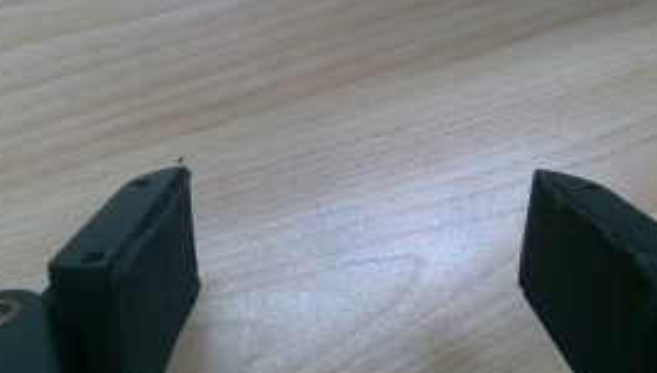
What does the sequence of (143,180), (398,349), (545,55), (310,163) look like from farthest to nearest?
(545,55) → (310,163) → (398,349) → (143,180)

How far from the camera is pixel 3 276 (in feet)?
0.373

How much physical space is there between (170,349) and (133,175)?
0.182 ft

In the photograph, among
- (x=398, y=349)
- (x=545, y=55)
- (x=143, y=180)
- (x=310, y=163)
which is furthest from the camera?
(x=545, y=55)

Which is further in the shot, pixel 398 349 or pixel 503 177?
pixel 503 177

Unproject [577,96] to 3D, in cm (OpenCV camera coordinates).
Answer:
(7.6, -2.7, 16.3)

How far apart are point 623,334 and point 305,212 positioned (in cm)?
7.6

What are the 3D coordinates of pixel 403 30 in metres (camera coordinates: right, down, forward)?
(0.023, -0.048, 0.169)

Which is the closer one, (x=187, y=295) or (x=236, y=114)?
(x=187, y=295)

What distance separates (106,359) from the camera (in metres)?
0.071

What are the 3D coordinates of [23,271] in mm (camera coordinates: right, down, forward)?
(-67, 19, 115)

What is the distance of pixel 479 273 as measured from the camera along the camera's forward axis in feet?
0.418

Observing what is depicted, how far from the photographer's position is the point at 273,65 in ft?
0.507

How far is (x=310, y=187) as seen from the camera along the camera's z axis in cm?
13.5

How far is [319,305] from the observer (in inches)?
4.68

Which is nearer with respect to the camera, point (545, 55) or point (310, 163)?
point (310, 163)

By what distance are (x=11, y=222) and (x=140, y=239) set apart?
62 millimetres

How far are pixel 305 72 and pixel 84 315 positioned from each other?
0.102 metres

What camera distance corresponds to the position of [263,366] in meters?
0.110

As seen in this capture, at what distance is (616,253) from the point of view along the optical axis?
7.3 cm

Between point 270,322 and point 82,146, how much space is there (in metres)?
0.066

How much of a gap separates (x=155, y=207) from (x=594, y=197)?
71 millimetres

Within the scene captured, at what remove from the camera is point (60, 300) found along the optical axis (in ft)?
0.226
